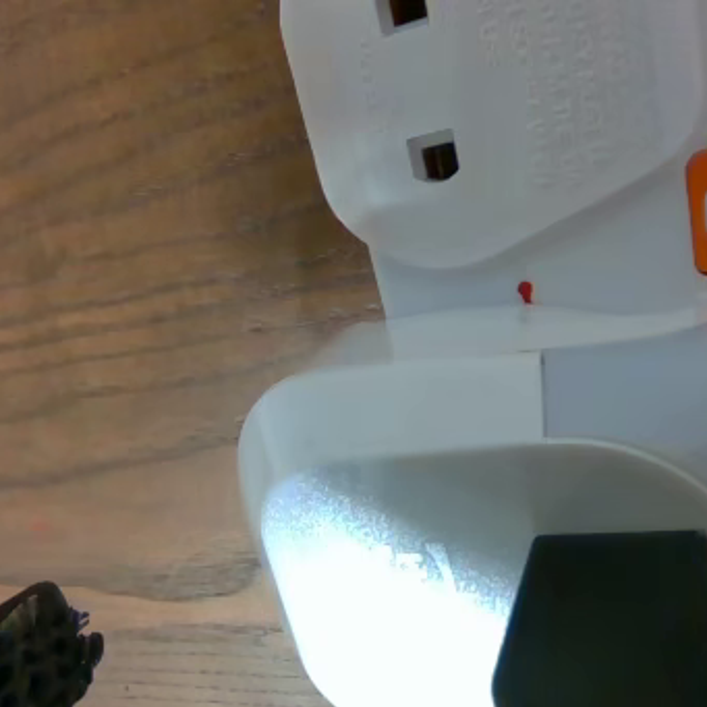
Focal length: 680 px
Q1. i need the depth for the white adapter located at [598, 158]
Reply in plain English.
A1. Measured from the camera, the white adapter located at [598, 158] is 3.1 in away.

Q2. Determine the vertical component, in the gripper camera image, of the white adapter located at [598, 158]'s offset from the gripper's pointing line. Reply in plain English.
A2. The vertical component of the white adapter located at [598, 158]'s offset from the gripper axis, in the wrist image, is 2.4 in up.

Q3. Lateral shift needed to align the end effector with the white adapter located at [598, 158]? Reply in plain English.
A3. The horizontal offset in the image from the tool tip to the white adapter located at [598, 158] is 1.0 in right.

